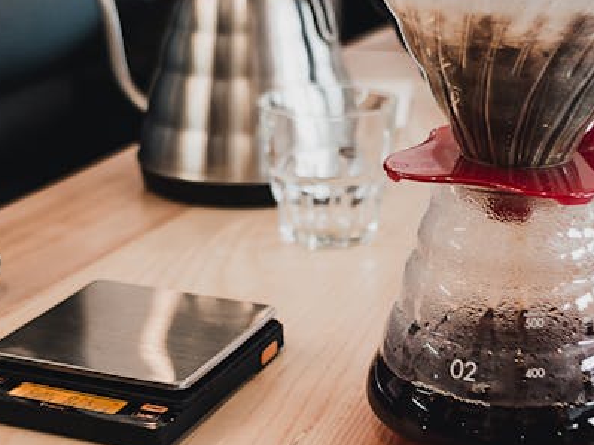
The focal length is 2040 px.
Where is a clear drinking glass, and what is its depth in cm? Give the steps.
Pixel: (326, 159)
Edges: (326, 87), (328, 246)
Size in pixels = √((328 − 326)² + (246 − 87)²) = 159 px
True size ≈ 8.2 cm
Distance from the camera = focal length × true size / size in pixels = 2040 × 8.2 / 159 = 105.2 cm
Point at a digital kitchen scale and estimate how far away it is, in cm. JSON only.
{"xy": [121, 365], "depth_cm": 84.2}
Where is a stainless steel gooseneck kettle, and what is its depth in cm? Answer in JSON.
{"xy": [221, 66], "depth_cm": 110.4}
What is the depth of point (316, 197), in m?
1.042
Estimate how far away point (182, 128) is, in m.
1.112
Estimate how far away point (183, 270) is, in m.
1.007
